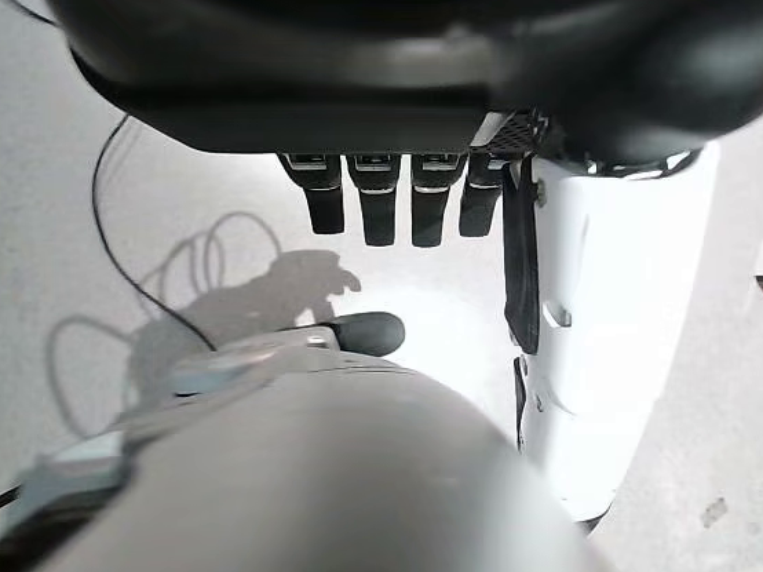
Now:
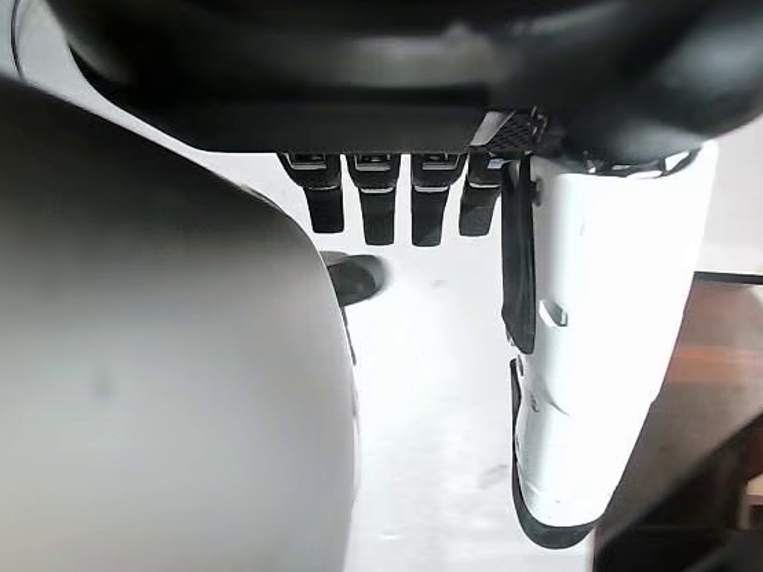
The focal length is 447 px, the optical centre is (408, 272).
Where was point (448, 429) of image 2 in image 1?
[666, 471]
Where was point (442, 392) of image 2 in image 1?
[652, 436]
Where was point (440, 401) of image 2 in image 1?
[652, 446]
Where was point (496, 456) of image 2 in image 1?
[716, 486]
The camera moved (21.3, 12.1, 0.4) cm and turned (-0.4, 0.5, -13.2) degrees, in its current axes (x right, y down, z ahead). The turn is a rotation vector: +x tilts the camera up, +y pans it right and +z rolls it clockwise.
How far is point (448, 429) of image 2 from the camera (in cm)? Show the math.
Match in image 1: (666, 471)
Lens distortion: small
Without the rotation = (666, 471) rotated by (0.4, -0.5, 13.2) degrees = (609, 519)
Parallax in x = 609 - 448 = 161 px
Pixels from centre = 609 - 408 = 201 px
Depth = (focal length · move right - pixels from centre · move ahead) / parallax = (447 · 21.3 - 201 · 0.4) / 161 = (9521.1 - 80.4) / 161 = 9440.7 / 161 = 58.6 cm
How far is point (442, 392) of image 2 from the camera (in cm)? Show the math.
Match in image 1: (652, 436)
Lens distortion: small
Without the rotation = (652, 436) rotated by (0.4, -0.5, 13.2) degrees = (603, 482)
Parallax in x = 603 - 442 = 161 px
Pixels from centre = 603 - 408 = 195 px
Depth = (focal length · move right - pixels from centre · move ahead) / parallax = (447 · 21.3 - 195 · 0.4) / 161 = (9521.1 - 78) / 161 = 9443.1 / 161 = 58.7 cm
